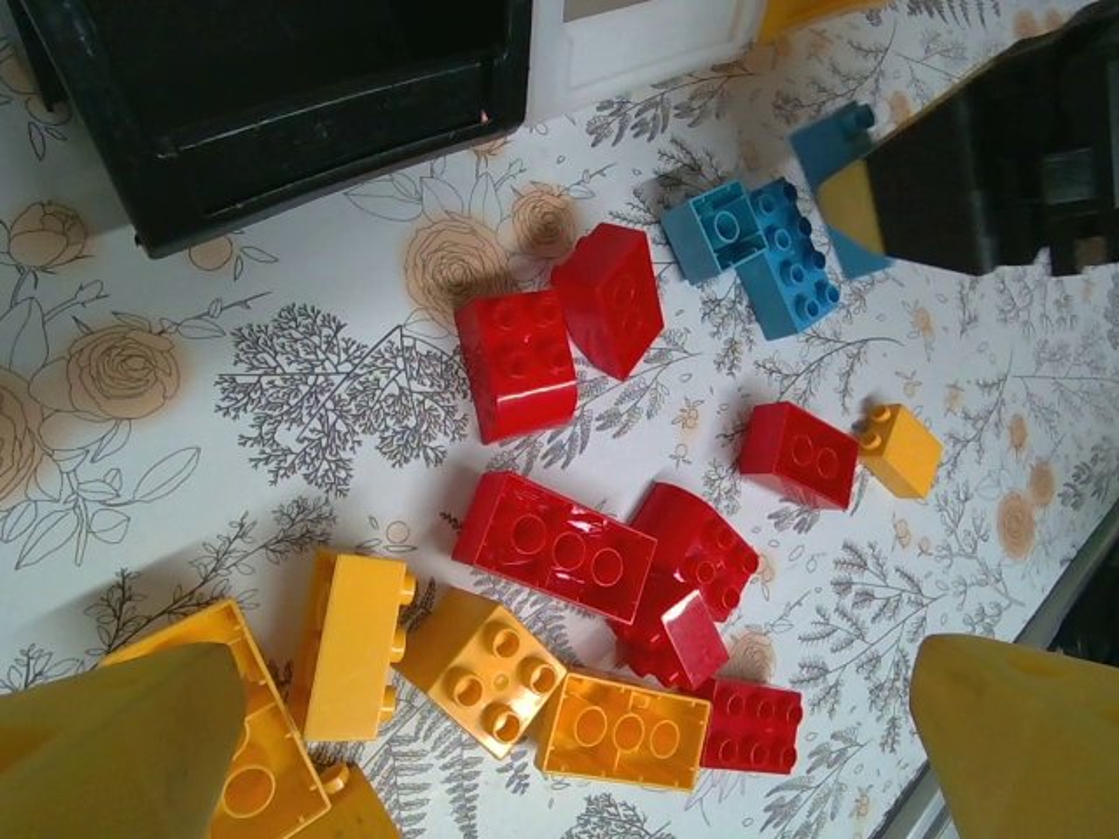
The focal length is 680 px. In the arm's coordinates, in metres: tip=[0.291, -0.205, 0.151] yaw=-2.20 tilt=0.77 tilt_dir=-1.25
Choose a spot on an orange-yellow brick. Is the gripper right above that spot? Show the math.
Orange-yellow brick: pixel (340, 698)
Where the gripper would land: (384, 599)
Offset right in the picture ~ -0.011 m
Offset up in the picture ~ -0.024 m
Picture right, in the arm's axes = (cos(yaw), sin(yaw)) = (cos(-2.20), sin(-2.20)) = (-0.589, -0.808)
Picture up, in the arm's axes = (-sin(yaw), cos(yaw)) = (0.808, -0.589)
Move = offset right * picture right + offset up * picture up = -0.011 * (-0.589, -0.808) + (-0.024) * (0.808, -0.589) = (-0.013, 0.023) m
Goal = tip + move = (0.291, -0.205) + (-0.013, 0.023) = (0.278, -0.182) m
Distance to move = sqrt((-0.013)**2 + 0.023**2) = 0.026 m
Lined up (within 0.02 m)? 0.026 >= 0.02, so no
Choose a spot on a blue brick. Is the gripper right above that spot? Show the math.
Blue brick: pixel (787, 284)
Where the gripper would land: (384, 599)
Offset right in the picture ~ 0.169 m
Offset up in the picture ~ 0.120 m
Picture right, in the arm's axes = (cos(yaw), sin(yaw)) = (cos(-2.20), sin(-2.20)) = (-0.589, -0.808)
Picture up, in the arm's axes = (-sin(yaw), cos(yaw)) = (0.808, -0.589)
Move = offset right * picture right + offset up * picture up = 0.169 * (-0.589, -0.808) + 0.120 * (0.808, -0.589) = (-0.003, -0.207) m
Goal = tip + move = (0.291, -0.205) + (-0.003, -0.207) = (0.288, -0.412) m
Distance to move = sqrt((-0.003)**2 + (-0.207)**2) = 0.207 m
Lined up (within 0.02 m)? 0.207 >= 0.02, so no
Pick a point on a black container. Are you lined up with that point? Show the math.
Black container: pixel (187, 70)
Where the gripper would land: (384, 599)
Offset right in the picture ~ -0.057 m
Offset up in the picture ~ 0.153 m
Picture right, in the arm's axes = (cos(yaw), sin(yaw)) = (cos(-2.20), sin(-2.20)) = (-0.589, -0.808)
Picture up, in the arm's axes = (-sin(yaw), cos(yaw)) = (0.808, -0.589)
Move = offset right * picture right + offset up * picture up = -0.057 * (-0.589, -0.808) + 0.153 * (0.808, -0.589) = (0.157, -0.044) m
Goal = tip + move = (0.291, -0.205) + (0.157, -0.044) = (0.448, -0.249) m
Distance to move = sqrt(0.157**2 + (-0.044)**2) = 0.163 m
Lined up (within 0.02 m)? 0.163 >= 0.02, so no
